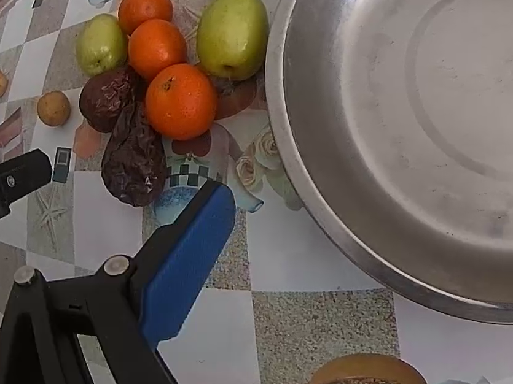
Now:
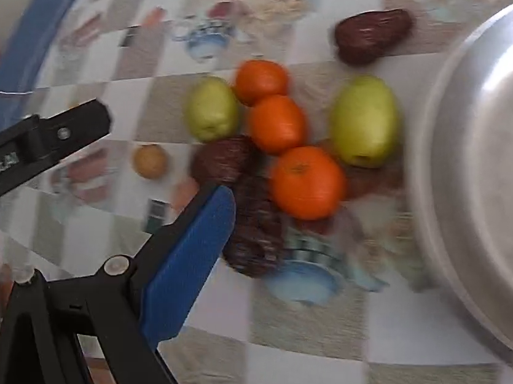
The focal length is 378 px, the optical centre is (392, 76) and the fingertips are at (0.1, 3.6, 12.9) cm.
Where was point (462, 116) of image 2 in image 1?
[330, 22]
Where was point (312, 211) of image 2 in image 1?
[184, 128]
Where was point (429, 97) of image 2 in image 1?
[291, 3]
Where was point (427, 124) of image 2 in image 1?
[286, 30]
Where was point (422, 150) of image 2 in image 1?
[282, 56]
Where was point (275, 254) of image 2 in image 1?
[154, 179]
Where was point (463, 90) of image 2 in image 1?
out of view
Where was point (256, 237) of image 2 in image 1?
[134, 161]
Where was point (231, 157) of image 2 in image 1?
[115, 87]
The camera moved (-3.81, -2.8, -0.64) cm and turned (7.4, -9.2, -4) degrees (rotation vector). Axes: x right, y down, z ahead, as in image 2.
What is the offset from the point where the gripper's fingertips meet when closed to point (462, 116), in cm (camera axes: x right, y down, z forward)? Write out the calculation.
Same point in image 1: (330, 22)
Lens distortion: small
Without the rotation = (330, 22) rotated by (-7.4, 9.2, 4) degrees = (394, 70)
Shift in x = 394 - 462 = -68 px
Pixels from centre = 394 - 392 = 2 px
Depth = (focal length * move right - pixels from centre * move ahead) / shift = (378 * (-3.81) - 2 * (-0.64)) / (-68) = (-1440.18 - (-1.28)) / (-68) = -1438.9 / (-68) = 21.2 cm
Right of the camera = (x - centre x) * depth / focal length = (462 - 392) * 21.2 / 378 = 3.9 cm
Down from the camera = (y - centre y) * depth / focal length = (116 - 76) * 21.2 / 378 = 2.2 cm
From the fingertips = (right, down, depth) - fingertips = (3.9, 2.2, 21.2) - (0.1, 3.6, 12.9) = (3.8, -1.4, 8.3) cm
Between the fingers? no
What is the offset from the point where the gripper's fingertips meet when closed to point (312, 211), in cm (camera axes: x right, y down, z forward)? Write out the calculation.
Same point in image 1: (184, 128)
Lens distortion: too large to triangulate
Depth by eye ≈ 18.3 cm
Right of the camera ≈ -4.1 cm
Down from the camera ≈ 7.0 cm
From the fingertips = (right, down, depth) - fingertips = (-4.1, 7.0, 18.3) - (0.1, 3.6, 12.9) = (-4.2, 3.4, 5.4) cm
Between the fingers? no
